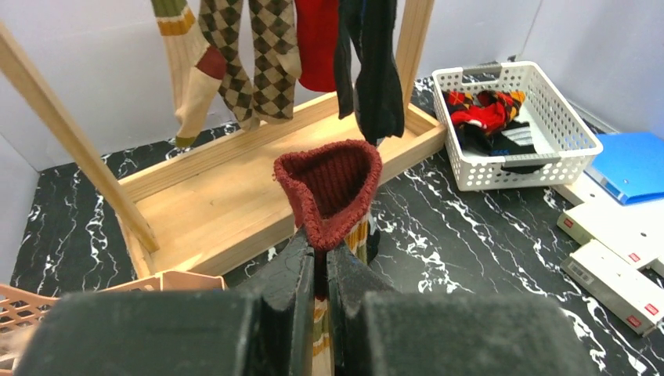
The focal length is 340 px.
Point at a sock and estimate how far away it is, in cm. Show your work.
Position in the image: (196, 63)
Endpoints: (170, 73), (224, 64)
Size in the image = √((224 - 170)² + (73 - 64)²) = 55 px
True size ≈ 7.7 cm
Distance = focal length × true size / size in the image = 340 × 7.7 / 55 = 47.6 cm
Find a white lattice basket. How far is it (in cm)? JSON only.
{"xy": [547, 107], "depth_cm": 64.6}
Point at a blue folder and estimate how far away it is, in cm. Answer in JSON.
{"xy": [626, 170], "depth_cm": 58.2}
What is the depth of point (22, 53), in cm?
28.6
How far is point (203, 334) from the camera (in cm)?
3.1
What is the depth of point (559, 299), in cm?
45.9
